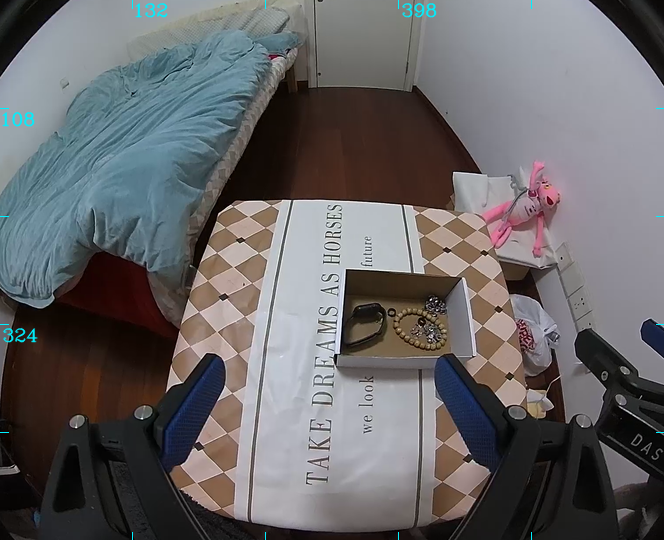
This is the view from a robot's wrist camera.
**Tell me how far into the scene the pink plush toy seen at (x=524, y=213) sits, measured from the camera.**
30.4in.

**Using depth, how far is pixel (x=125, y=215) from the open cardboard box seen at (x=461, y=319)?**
22.3in.

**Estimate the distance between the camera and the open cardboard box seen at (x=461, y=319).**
13.7in.

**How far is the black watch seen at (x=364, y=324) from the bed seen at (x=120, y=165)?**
21.7in.

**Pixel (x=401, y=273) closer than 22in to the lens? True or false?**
True.

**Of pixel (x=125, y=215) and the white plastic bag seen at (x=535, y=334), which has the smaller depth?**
Pixel (x=125, y=215).

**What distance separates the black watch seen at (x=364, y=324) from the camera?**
15.5in.

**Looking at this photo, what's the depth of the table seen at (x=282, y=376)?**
13.9in.

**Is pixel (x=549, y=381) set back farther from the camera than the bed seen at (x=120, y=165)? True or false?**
True.

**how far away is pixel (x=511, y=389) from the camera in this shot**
12.9in.

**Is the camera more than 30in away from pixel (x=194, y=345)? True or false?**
False.

